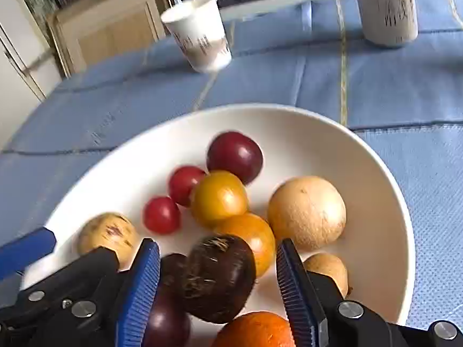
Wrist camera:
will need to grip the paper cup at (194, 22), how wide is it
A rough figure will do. Approx. 60 mm
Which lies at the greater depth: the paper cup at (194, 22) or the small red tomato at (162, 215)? The paper cup
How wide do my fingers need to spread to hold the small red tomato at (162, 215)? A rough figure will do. Approx. 26 mm
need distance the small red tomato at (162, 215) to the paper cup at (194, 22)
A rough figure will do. Approx. 243 mm
